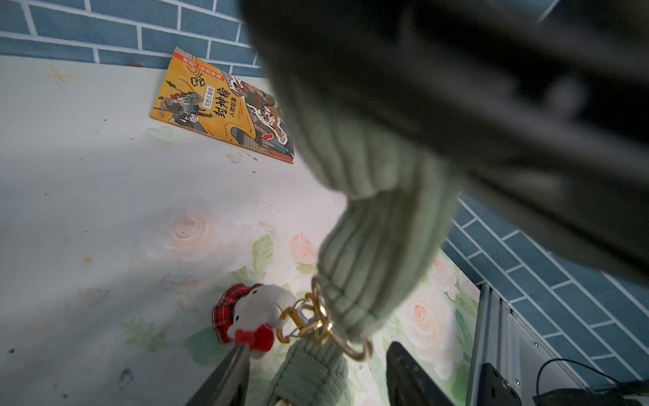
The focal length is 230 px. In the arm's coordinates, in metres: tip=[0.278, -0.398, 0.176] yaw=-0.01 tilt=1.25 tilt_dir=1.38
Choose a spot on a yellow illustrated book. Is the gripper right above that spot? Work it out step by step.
Yellow illustrated book: pixel (218, 109)
Going straight down, the gripper lands at: (231, 394)
Gap right in the picture ≈ -0.115 m
Gap up in the picture ≈ 0.363 m
Picture right, in the arm's axes = (cos(yaw), sin(yaw)) = (cos(-0.01), sin(-0.01)) = (1.000, -0.010)
Picture up, in the arm's axes = (-sin(yaw), cos(yaw)) = (0.010, 1.000)
Move = gap right × picture right + gap up × picture up = -0.115 × (1.000, -0.010) + 0.363 × (0.010, 1.000) = (-0.111, 0.364) m
New position = tip + move = (0.278, -0.398) + (-0.111, 0.364) = (0.167, -0.034) m
Distance to move = √((-0.111)² + 0.364²) = 0.381 m
Lined up (within 0.02 m)? 0.381 ≥ 0.02, so no
